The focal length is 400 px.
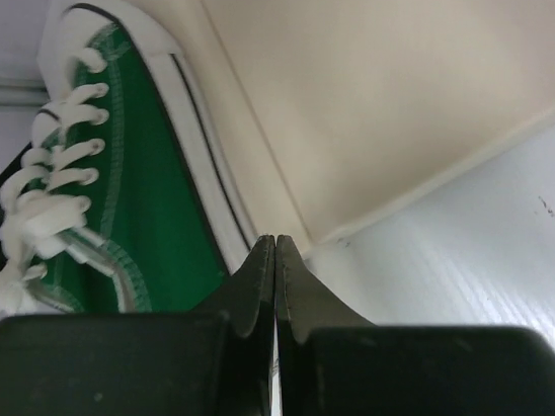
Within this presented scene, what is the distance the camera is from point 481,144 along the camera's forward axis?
0.123 meters

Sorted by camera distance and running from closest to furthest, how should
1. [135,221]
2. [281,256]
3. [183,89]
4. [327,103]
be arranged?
[281,256]
[327,103]
[135,221]
[183,89]

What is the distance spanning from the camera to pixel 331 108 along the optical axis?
159 millimetres

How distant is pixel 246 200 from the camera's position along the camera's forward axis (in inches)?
7.96

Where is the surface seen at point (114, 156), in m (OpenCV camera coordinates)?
(-0.080, -0.025, 0.193)

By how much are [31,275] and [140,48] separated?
5.76 inches

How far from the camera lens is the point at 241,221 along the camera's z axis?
197 millimetres

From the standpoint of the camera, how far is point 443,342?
3.3cm

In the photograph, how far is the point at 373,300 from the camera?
7.47 inches

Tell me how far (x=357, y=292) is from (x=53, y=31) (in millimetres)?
438

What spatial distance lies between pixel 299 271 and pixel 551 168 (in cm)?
9.5

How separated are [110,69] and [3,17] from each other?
1.028 ft

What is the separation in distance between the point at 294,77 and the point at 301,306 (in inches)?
4.58

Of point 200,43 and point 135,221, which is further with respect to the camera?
point 200,43

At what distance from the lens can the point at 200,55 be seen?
0.697 ft

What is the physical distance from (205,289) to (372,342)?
0.487 ft

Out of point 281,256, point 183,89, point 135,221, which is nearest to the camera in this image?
point 281,256

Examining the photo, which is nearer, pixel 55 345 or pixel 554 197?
pixel 55 345

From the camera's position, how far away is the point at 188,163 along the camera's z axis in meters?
0.192

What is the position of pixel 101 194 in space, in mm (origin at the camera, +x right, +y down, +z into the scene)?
(-83, -6, 184)

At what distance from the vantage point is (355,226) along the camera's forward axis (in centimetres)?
16.3

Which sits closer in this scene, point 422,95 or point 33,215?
point 422,95

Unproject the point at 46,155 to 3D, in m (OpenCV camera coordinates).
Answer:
(-0.159, -0.036, 0.267)
